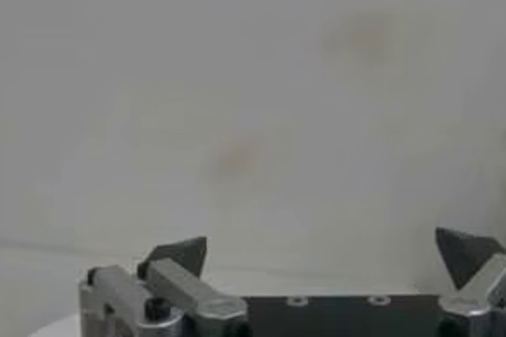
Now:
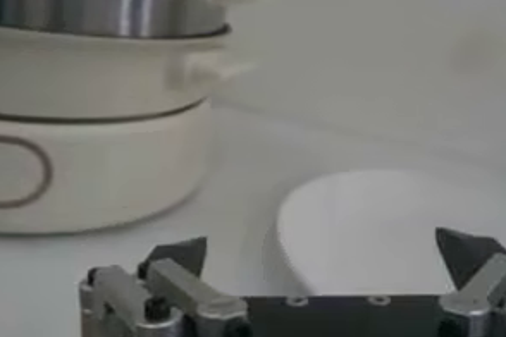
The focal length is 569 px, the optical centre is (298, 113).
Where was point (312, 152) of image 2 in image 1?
[72, 283]
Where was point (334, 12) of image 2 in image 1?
[96, 131]
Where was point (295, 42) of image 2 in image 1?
[56, 164]
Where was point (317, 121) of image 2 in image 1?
[87, 244]
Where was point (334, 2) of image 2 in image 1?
[95, 121]
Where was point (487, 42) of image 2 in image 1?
[248, 148]
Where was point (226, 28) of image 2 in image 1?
out of view
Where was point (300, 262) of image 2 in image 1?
out of view
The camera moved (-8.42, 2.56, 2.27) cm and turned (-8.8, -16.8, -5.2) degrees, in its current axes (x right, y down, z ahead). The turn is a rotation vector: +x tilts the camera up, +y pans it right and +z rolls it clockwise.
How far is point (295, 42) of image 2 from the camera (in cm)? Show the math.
In image 1: (56, 164)
Lens distortion: small
Without the rotation = (56, 164) rotated by (8.8, 16.8, 5.2) degrees = (236, 62)
Disparity in x = 236 - 295 = -59 px
Pixels from centre = 236 - 298 = -62 px
Depth = (focal length * move right - pixels from centre * move ahead) / disparity = (569 * (-8.42) - (-62) * 2.27) / (-59) = (-4790.98 - (-140.74)) / (-59) = -4650.24 / (-59) = 78.8 cm
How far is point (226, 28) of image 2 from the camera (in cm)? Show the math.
In image 1: out of view, so can't triangulate
Estimated depth ~ 46.9 cm
